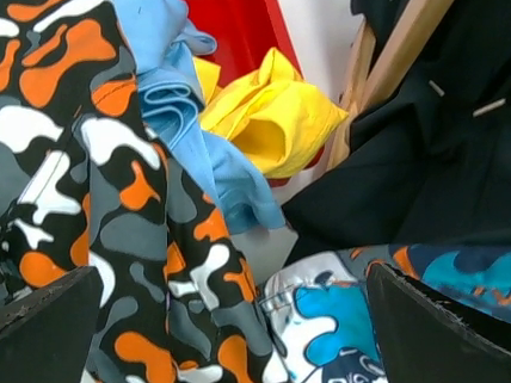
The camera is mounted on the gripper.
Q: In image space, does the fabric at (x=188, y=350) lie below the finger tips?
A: yes
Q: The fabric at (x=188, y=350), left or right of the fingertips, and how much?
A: 1.2 inches to the left
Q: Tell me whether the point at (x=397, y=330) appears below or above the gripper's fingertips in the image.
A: below
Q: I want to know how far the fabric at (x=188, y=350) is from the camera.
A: 12.2 inches
